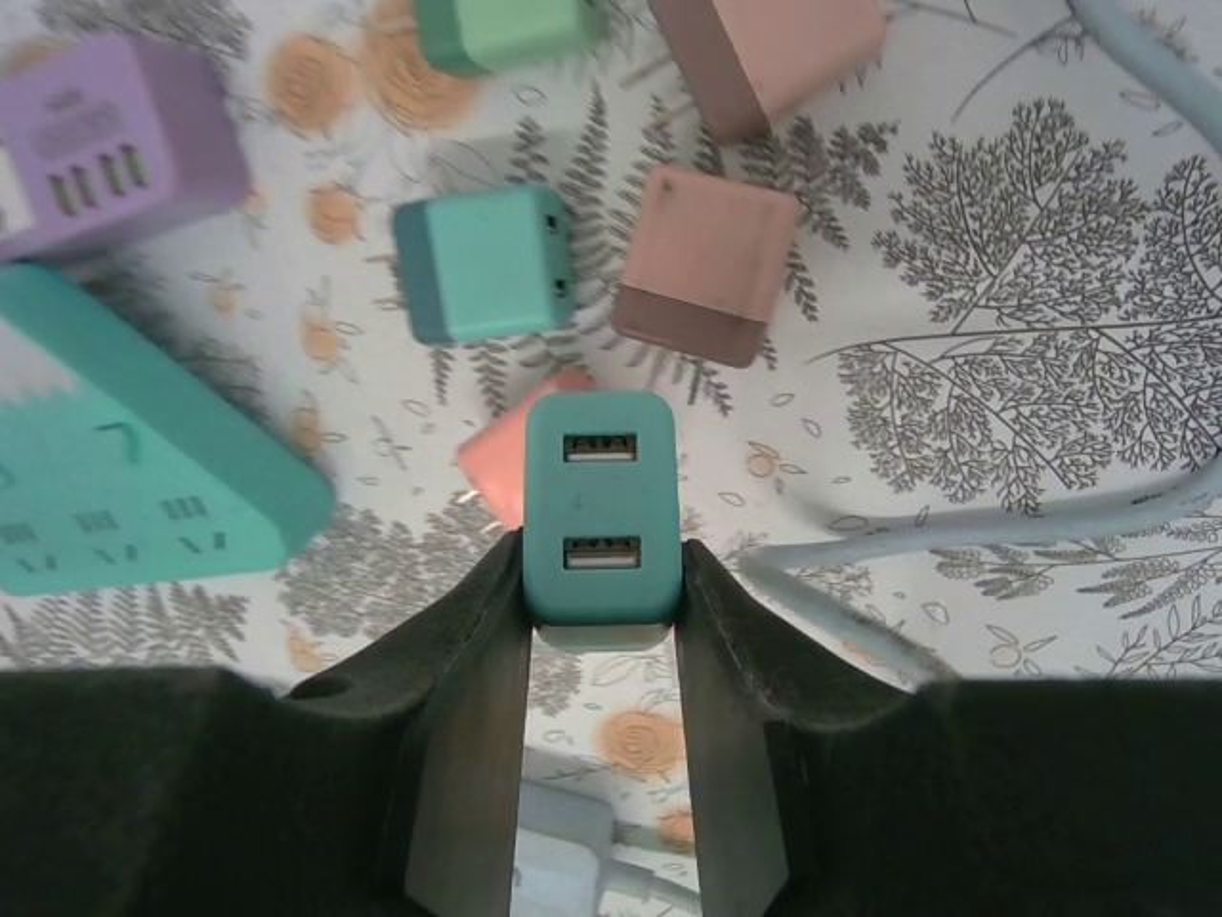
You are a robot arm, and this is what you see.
[request] To touch the teal plug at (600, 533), would the camera have to travel farther than the teal charger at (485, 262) is from it?
[reply] No.
[request] Cutting away the image from the bottom up, is the teal plug gone before the teal charger?
[reply] Yes.
[request] In 'the teal charger is ___ the camera than the teal plug', which phrase, closer to or farther from, would make the sentence right?
[reply] Farther from.
